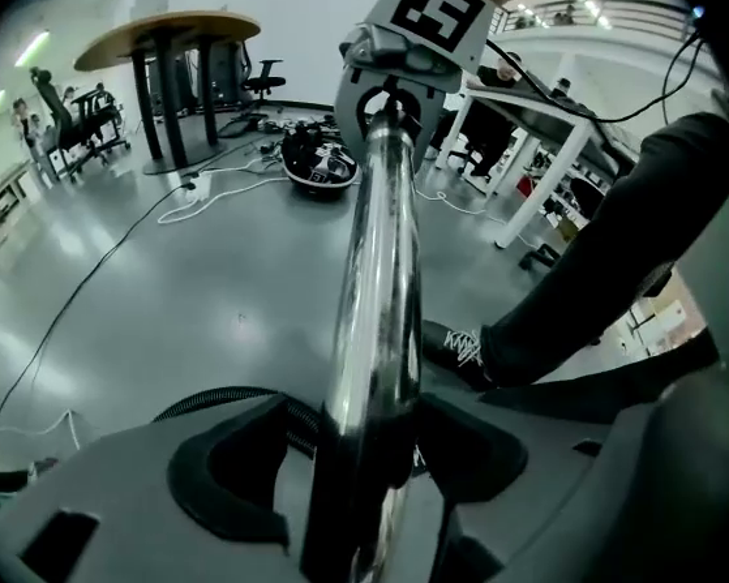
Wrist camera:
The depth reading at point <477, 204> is 127.6cm.
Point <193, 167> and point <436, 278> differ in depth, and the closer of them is point <436, 278>.
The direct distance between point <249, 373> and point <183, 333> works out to 19.3cm.
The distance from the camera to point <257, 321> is 40.9cm.
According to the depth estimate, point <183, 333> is 33.8cm from the camera.
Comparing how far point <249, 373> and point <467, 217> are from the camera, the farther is point <467, 217>.
